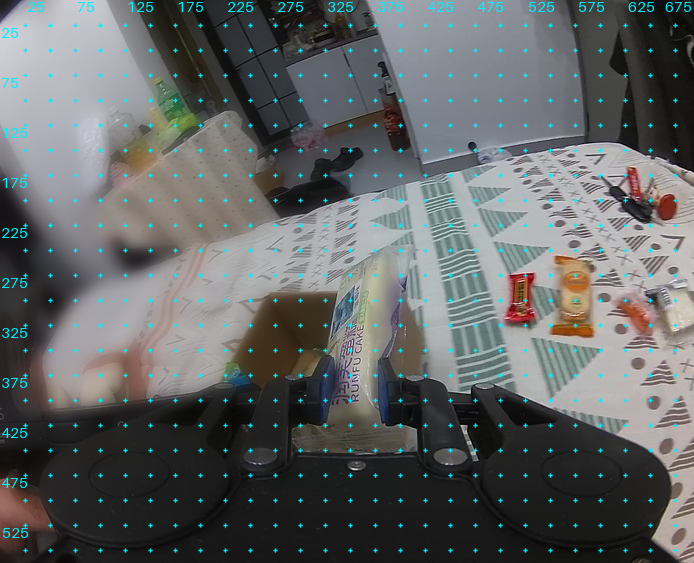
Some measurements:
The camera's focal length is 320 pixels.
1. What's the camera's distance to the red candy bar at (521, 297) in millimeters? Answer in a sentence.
The red candy bar at (521, 297) lies at roughly 333 millimetres from the camera.
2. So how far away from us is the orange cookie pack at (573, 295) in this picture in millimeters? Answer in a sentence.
Looking through the camera, the orange cookie pack at (573, 295) is about 294 millimetres away.
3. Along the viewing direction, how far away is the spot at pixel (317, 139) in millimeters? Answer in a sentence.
Seen from the camera, the spot at pixel (317, 139) lies at a depth of 2447 millimetres.
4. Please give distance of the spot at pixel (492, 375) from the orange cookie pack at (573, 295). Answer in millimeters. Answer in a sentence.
The actual distance between the spot at pixel (492, 375) and the orange cookie pack at (573, 295) is close to 127 millimetres.
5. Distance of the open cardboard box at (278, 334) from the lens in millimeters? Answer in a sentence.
The distance between the camera and the open cardboard box at (278, 334) comes out to 362 millimetres.
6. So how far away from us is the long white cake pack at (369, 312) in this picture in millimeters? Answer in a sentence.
From the viewpoint of this photo, the long white cake pack at (369, 312) is 143 millimetres away.
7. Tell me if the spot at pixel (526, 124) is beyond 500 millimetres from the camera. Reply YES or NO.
YES.
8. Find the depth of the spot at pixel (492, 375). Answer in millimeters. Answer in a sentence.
The spot at pixel (492, 375) lies at roughly 297 millimetres from the camera.
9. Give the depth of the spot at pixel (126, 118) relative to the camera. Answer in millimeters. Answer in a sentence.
The distance from the camera to the spot at pixel (126, 118) is 652 millimetres.
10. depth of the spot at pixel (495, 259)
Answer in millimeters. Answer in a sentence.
From the lens, the spot at pixel (495, 259) is about 405 millimetres away.
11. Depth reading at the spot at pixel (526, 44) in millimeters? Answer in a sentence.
Measured from the camera, the spot at pixel (526, 44) is 1012 millimetres away.
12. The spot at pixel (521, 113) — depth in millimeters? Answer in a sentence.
The picture puts the spot at pixel (521, 113) at a depth of 1266 millimetres.
